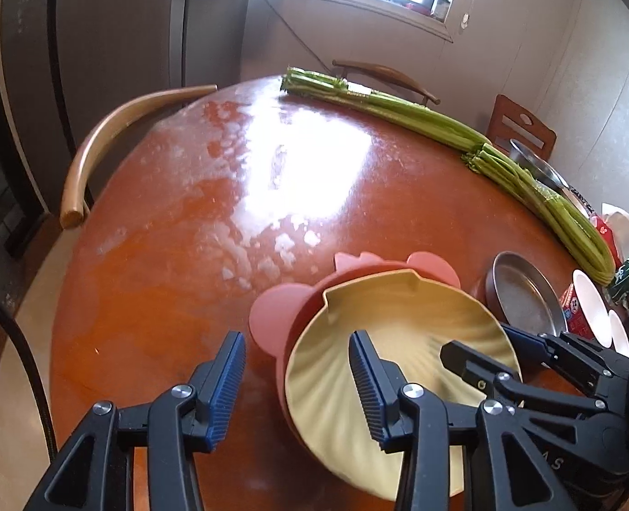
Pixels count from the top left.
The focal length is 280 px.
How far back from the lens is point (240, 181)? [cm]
Roughly 24.8 cm from the viewpoint.
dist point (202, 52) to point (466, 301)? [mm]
It comes to 920 mm.
